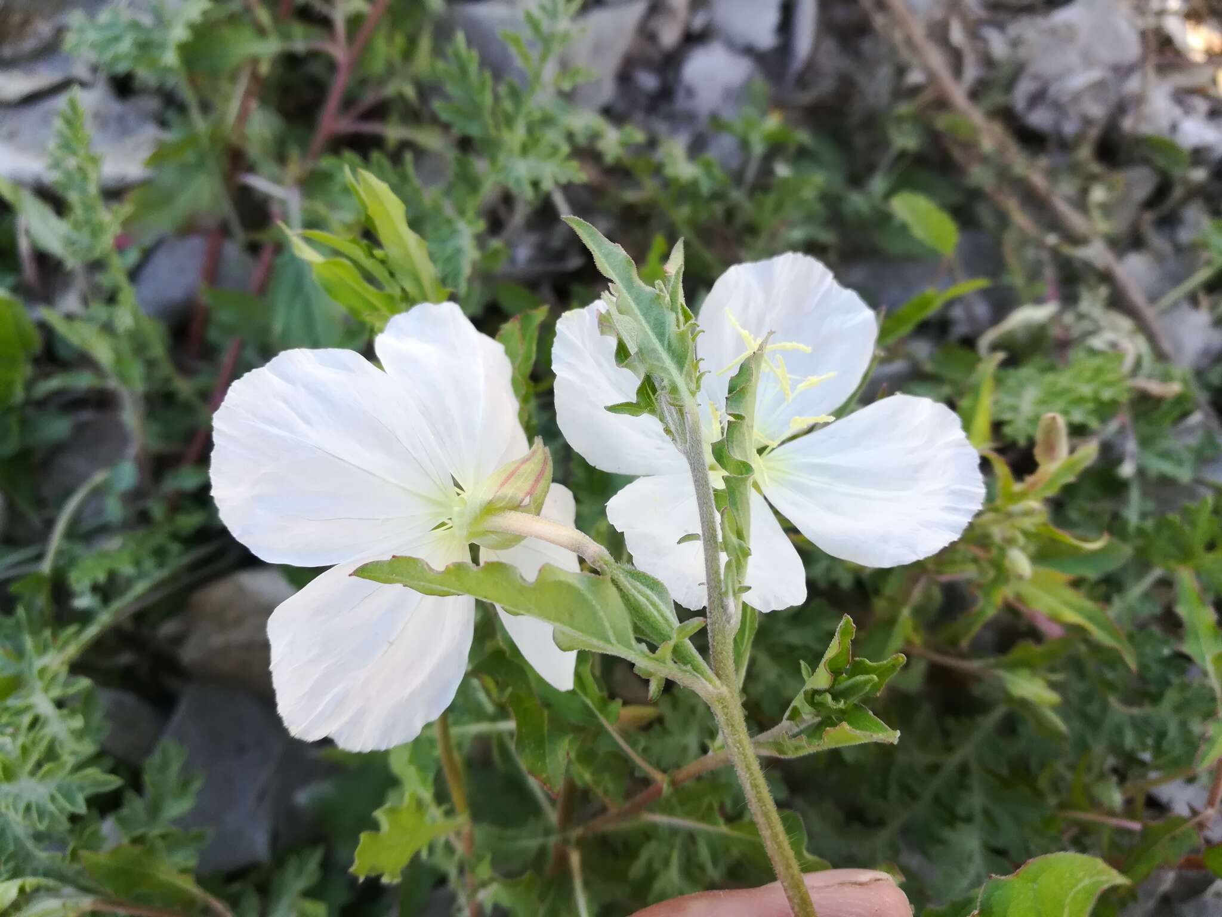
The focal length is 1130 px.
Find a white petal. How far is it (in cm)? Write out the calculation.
Pixel: (321, 462)
Endpoints: (216, 411), (439, 519)
Apparent size = sqrt((439 - 216)^2 + (519 - 411)^2) = 248 px
Physical size: about 3.2 cm
Distance from the camera = focal length * physical size / apparent size = 1130 * 3.2 / 248 = 14.6 cm
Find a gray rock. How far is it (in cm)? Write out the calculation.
Pixel: (241, 775)
Endpoints: (216, 685), (265, 861)
Apparent size = sqrt((265 - 216)^2 + (861 - 685)^2) = 183 px
Physical size: about 4.2 cm
Distance from the camera = focal length * physical size / apparent size = 1130 * 4.2 / 183 = 25.9 cm
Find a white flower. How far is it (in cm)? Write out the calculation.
Pixel: (373, 505)
Endpoints: (376, 747), (395, 318)
Apparent size = sqrt((395 - 376)^2 + (747 - 318)^2) = 429 px
Physical size: about 5.7 cm
Distance from the camera = focal length * physical size / apparent size = 1130 * 5.7 / 429 = 15.0 cm
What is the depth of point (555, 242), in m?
0.296
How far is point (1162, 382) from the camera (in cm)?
25.6
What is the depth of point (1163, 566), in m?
0.230
